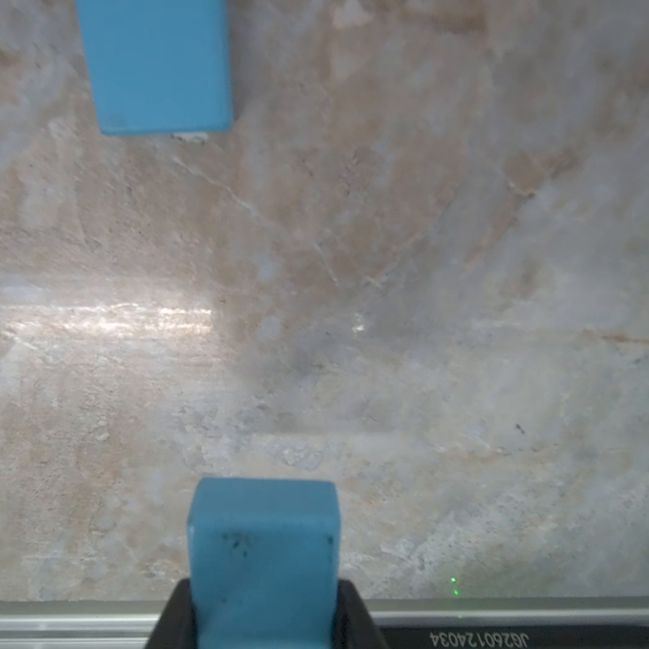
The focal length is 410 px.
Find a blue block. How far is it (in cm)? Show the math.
Pixel: (262, 527)
Opposite edges: (194, 607), (334, 607)
Span in pixels = 334 - 194 = 140 px
Real span ≈ 2.7 cm
Depth = focal length × real span / span in pixels = 410 × 2.7 / 140 = 7.9 cm
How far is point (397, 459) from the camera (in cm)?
15.8
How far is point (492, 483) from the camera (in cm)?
16.5
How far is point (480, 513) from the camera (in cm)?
17.3
